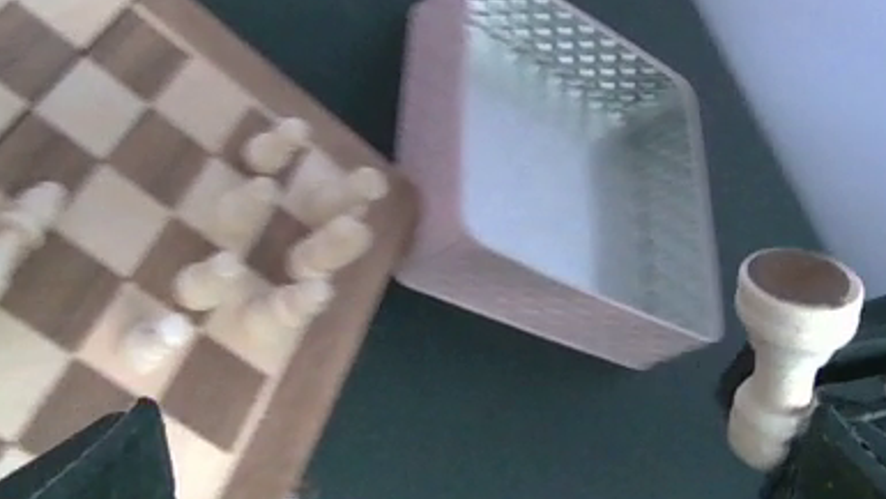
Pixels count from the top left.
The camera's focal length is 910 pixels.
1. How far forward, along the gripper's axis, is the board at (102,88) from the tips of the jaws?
22.4 centimetres along the approach axis.
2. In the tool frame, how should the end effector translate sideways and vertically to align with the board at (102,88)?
You'd move 13.9 centimetres left and 4.6 centimetres down.
